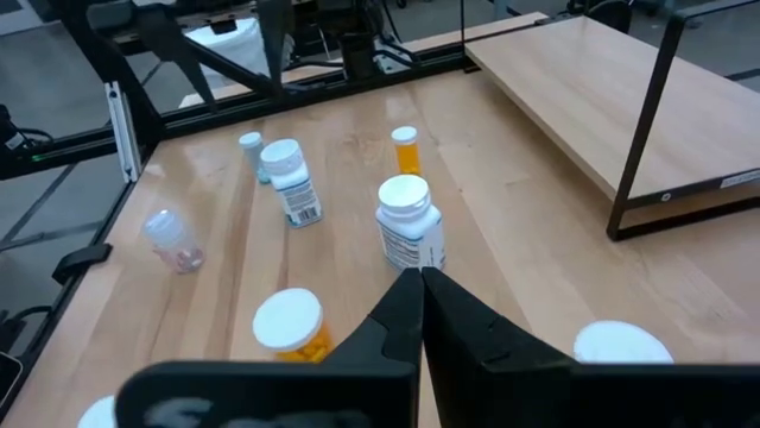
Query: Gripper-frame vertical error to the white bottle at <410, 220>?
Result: down by 1.9 inches
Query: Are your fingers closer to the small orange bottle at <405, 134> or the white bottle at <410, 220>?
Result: the white bottle
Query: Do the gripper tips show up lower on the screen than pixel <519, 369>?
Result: no
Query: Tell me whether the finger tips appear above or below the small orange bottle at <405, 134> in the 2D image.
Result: below
